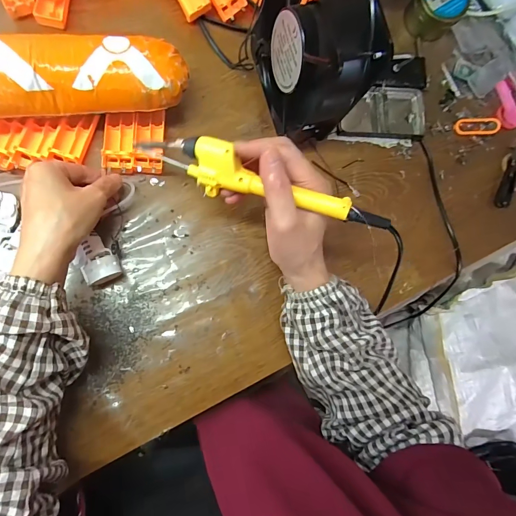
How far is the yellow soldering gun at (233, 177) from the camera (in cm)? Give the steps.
Endpoints: (136, 145), (391, 226)
Physical size ≈ 23.6 cm
Size in the image = sqrt((391 - 136)^2 + (226 - 145)^2) = 268 px
Focal length ≈ 330 px
Distance from the camera = focal length * physical size / size in the image = 330 * 23.6 / 268 = 29.1 cm
